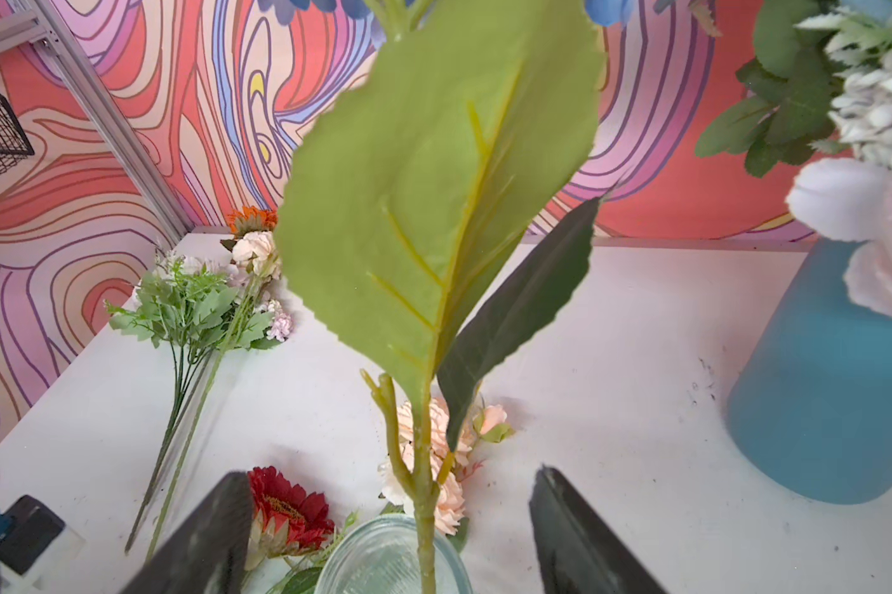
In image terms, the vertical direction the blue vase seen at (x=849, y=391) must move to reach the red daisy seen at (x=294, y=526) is down.
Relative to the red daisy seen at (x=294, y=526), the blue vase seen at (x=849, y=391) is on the right in the image.
